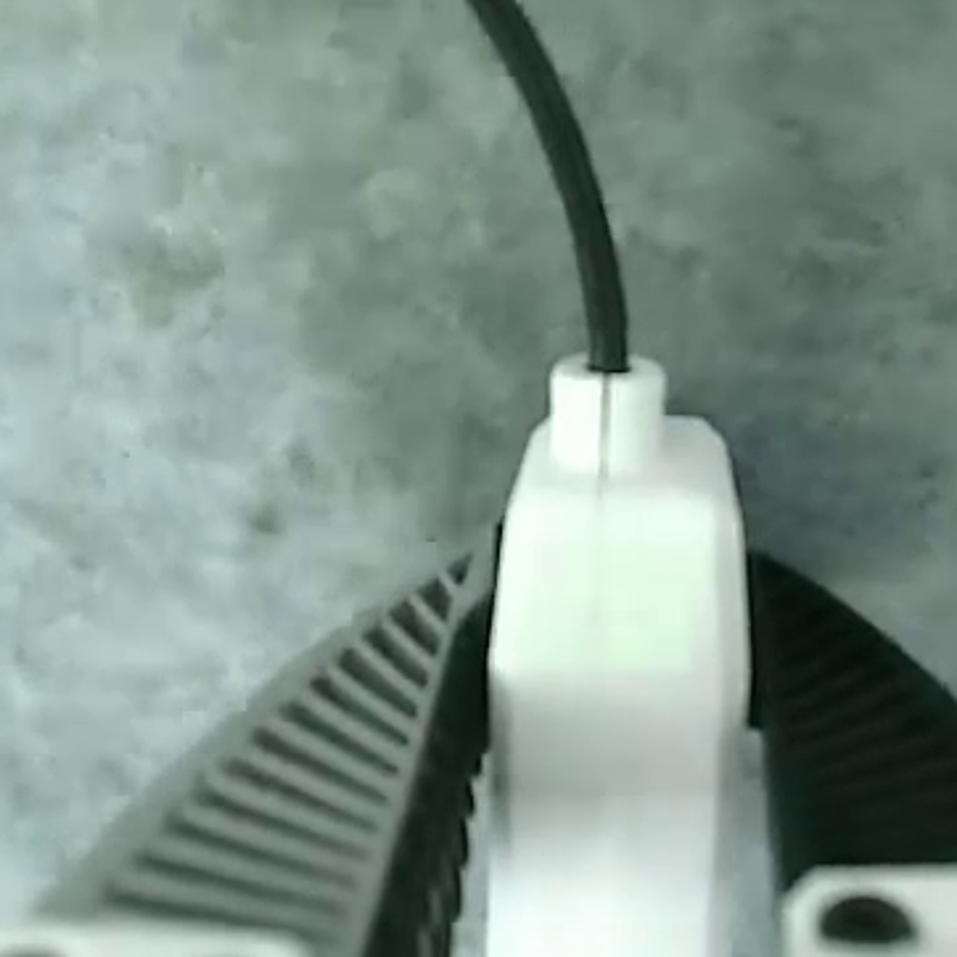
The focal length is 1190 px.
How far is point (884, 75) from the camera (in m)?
0.128
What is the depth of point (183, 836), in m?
0.085
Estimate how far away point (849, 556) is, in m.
0.143
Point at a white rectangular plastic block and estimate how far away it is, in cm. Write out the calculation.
Pixel: (622, 585)
Endpoints: (492, 683), (746, 686)
Span in pixels = √((746 - 492)² + (686 - 683)²) = 254 px
True span ≈ 2.3 cm
Distance = focal length × true span / span in pixels = 1190 × 2.3 / 254 = 10.8 cm
